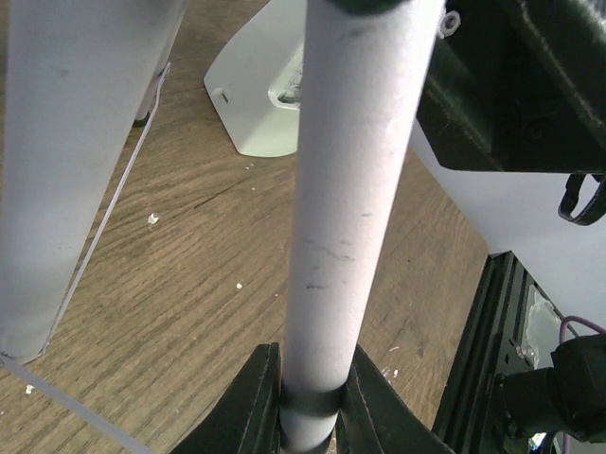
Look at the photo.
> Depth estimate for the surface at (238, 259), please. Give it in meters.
roughly 0.31 m
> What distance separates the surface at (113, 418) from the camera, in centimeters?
roughly 21 cm
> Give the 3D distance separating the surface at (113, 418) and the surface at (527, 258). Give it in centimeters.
roughly 68 cm
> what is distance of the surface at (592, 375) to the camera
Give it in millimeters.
roughly 345 mm
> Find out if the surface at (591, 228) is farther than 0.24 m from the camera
yep
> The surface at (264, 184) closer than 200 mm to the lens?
nope
